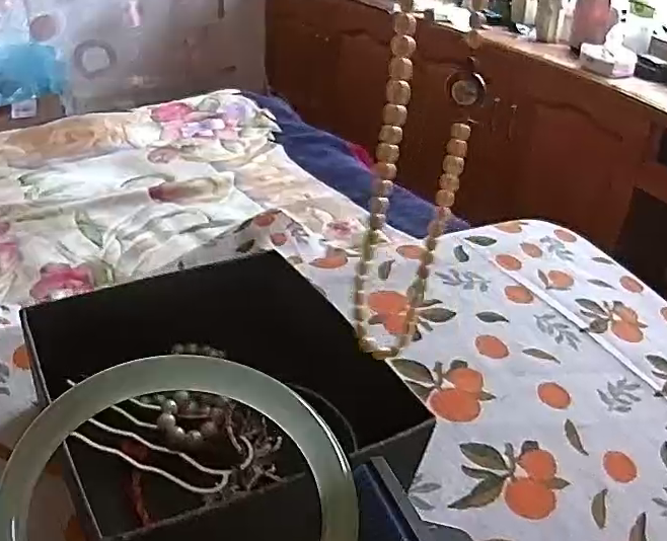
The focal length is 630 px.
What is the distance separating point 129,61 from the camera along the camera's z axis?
77.87 inches

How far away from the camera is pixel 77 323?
25.7cm

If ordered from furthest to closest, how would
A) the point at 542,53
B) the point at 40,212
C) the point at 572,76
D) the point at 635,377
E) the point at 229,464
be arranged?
the point at 542,53
the point at 572,76
the point at 40,212
the point at 635,377
the point at 229,464

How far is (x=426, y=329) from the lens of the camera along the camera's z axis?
1.200ft

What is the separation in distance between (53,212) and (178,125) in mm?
451

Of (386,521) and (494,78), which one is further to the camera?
(494,78)

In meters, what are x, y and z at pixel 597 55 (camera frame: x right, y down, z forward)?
(0.647, -0.499, 1.322)

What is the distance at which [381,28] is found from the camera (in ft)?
5.903

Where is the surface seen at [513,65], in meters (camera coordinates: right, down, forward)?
(0.470, -0.505, 1.466)

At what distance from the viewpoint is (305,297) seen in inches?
11.31

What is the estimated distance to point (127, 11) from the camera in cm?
189.7

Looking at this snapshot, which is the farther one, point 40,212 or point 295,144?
point 295,144

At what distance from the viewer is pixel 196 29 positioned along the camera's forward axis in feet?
6.777

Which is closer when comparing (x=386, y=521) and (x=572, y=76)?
(x=386, y=521)

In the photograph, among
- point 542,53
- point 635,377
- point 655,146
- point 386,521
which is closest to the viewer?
point 386,521

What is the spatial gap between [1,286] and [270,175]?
577 mm

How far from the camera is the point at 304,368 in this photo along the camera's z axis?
295 mm

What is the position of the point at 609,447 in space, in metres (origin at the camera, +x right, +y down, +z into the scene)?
(0.153, 0.089, 0.303)

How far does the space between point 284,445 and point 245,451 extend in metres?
0.017

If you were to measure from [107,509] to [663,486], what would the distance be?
0.901ft

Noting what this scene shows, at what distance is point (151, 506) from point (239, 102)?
1355 mm

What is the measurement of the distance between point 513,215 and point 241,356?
1409 millimetres

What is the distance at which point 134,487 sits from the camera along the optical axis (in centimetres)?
23.6
